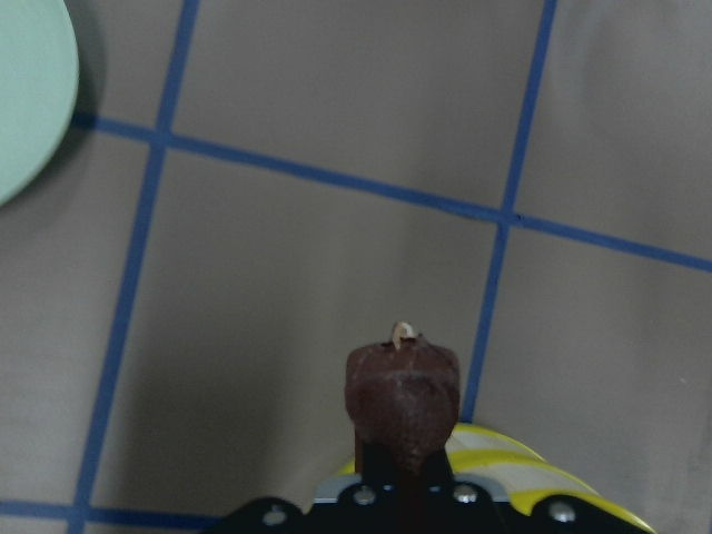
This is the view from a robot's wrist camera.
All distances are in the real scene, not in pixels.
| the spot at 248,56 ↔ the spot at 412,417 distance | 11.0 in |
| the spot at 425,255 ↔ the spot at 465,468 distance | 5.7 in |
| the spot at 156,307 ↔ the spot at 681,111 distance | 16.9 in |
| camera range to the spot at 681,111 | 16.5 in |
| depth to the spot at 314,218 | 13.7 in |
| the spot at 248,56 vs the spot at 412,417 farther | the spot at 248,56 |
| camera distance the spot at 425,255 minus the spot at 465,468 | 3.2 in |
